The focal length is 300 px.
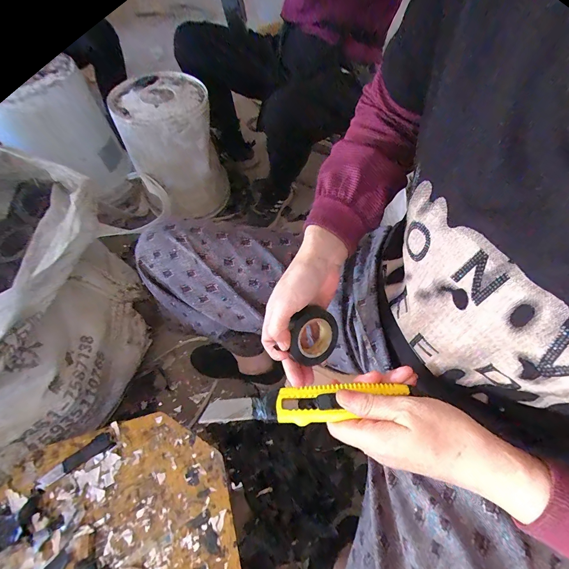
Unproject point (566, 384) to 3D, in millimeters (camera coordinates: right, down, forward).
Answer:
(161, 57, 170)

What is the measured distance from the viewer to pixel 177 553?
0.389 m

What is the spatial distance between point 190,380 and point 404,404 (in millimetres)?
664

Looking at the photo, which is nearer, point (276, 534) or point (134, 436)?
point (134, 436)

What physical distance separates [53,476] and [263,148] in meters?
1.193

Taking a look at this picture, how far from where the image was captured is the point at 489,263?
188 mm

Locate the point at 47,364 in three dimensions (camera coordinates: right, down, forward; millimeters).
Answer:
(-430, 146, 538)

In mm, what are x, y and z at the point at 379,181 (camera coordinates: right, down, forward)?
(101, -111, 318)

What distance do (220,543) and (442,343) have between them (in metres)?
0.395

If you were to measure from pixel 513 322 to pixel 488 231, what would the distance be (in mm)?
59

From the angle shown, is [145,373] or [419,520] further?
[145,373]

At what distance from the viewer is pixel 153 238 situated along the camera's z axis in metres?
0.414

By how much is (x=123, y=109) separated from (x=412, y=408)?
88.9cm

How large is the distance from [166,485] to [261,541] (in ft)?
0.939

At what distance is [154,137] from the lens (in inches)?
31.22

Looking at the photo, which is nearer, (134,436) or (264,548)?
(134,436)

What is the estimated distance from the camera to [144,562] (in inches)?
15.12

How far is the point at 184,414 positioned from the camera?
73.4 cm

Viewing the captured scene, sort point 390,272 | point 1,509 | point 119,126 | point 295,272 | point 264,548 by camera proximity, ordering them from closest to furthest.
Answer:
1. point 295,272
2. point 390,272
3. point 1,509
4. point 264,548
5. point 119,126

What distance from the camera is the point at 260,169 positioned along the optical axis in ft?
4.175

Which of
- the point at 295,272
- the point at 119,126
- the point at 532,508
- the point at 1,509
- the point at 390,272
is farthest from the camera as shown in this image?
the point at 119,126

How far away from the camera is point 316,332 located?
35.6 centimetres

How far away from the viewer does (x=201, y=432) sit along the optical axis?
0.700m
